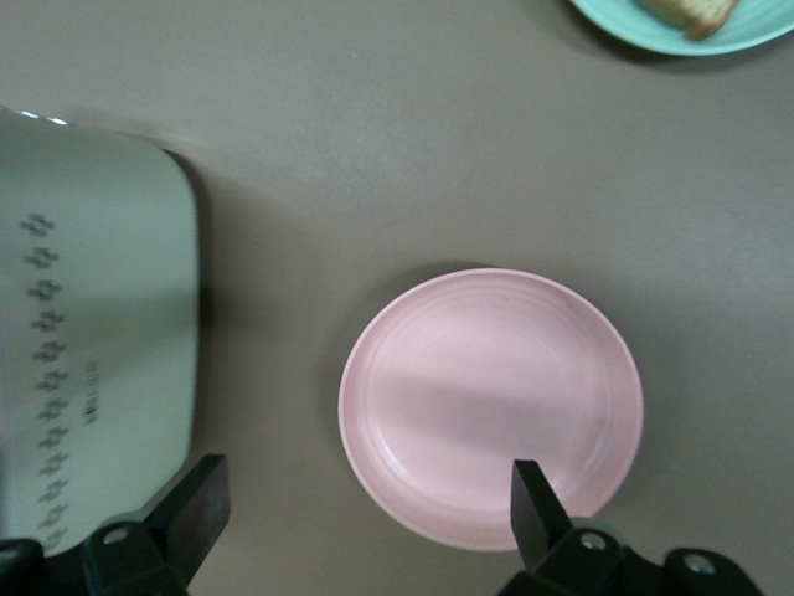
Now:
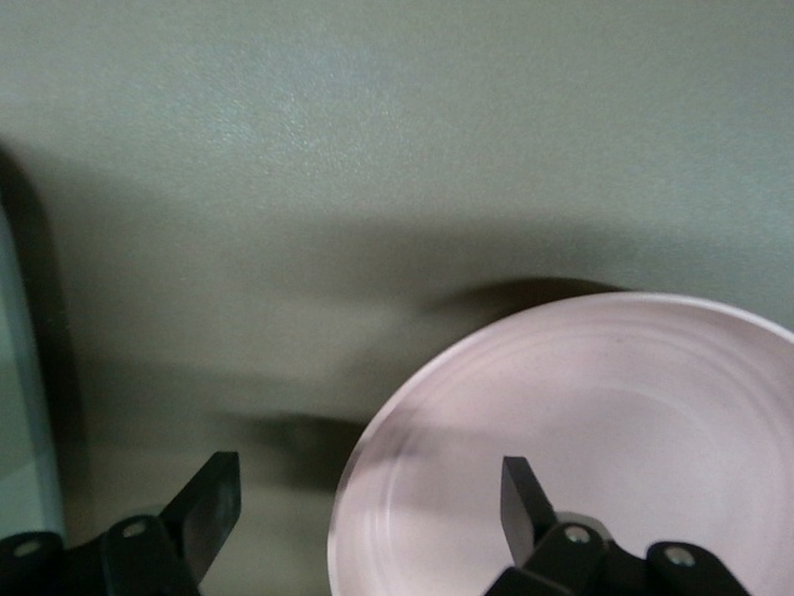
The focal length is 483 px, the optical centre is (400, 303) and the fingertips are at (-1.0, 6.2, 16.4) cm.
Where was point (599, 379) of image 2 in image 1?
[496, 320]
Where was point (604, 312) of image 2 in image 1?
[498, 280]
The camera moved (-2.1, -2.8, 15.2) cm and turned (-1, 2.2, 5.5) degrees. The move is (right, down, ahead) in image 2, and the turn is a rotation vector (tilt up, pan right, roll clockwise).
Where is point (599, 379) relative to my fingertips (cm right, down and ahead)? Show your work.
Match in image 1: (496, 320)
Lens distortion: small
Corrected for the turn = (496, 320) rotated by (1, -2.2, -5.5) degrees = (478, 303)
Parallax in x = 478 - 599 = -121 px
Pixels from centre = 478 - 400 = 78 px
Depth = (focal length * move right - pixels from centre * move ahead) / parallax = (483 * (-2.1) - 78 * 15.2) / (-121) = (-1014.3 - 1185.6) / (-121) = -2199.9 / (-121) = 18.2 cm
Right of the camera = (x - centre x) * depth / focal length = (599 - 400) * 18.2 / 483 = 7.5 cm
Down from the camera = (y - centre y) * depth / focal length = (379 - 303) * 18.2 / 483 = 2.9 cm
Offset = (right, down, depth) - fingertips = (7.5, 2.9, 18.2) - (-1.0, 6.2, 16.4) = (8.5, -3.3, 1.8) cm
If I closed now, would that point be between the fingertips? no
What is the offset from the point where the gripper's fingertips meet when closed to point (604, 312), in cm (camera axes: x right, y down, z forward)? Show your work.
Match in image 1: (498, 280)
Lens distortion: small
Corrected for the turn = (498, 280) rotated by (1, -2.2, -5.5) degrees = (476, 263)
Parallax in x = 476 - 604 = -128 px
Pixels from centre = 476 - 400 = 76 px
Depth = (focal length * move right - pixels from centre * move ahead) / parallax = (483 * (-2.1) - 76 * 15.2) / (-128) = (-1014.3 - 1155.2) / (-128) = -2169.5 / (-128) = 16.9 cm
Right of the camera = (x - centre x) * depth / focal length = (604 - 400) * 16.9 / 483 = 7.1 cm
Down from the camera = (y - centre y) * depth / focal length = (312 - 303) * 16.9 / 483 = 0.3 cm
Offset = (right, down, depth) - fingertips = (7.1, 0.3, 16.9) - (-1.0, 6.2, 16.4) = (8.1, -5.9, 0.5) cm
If I closed now, would that point be between the fingertips? no
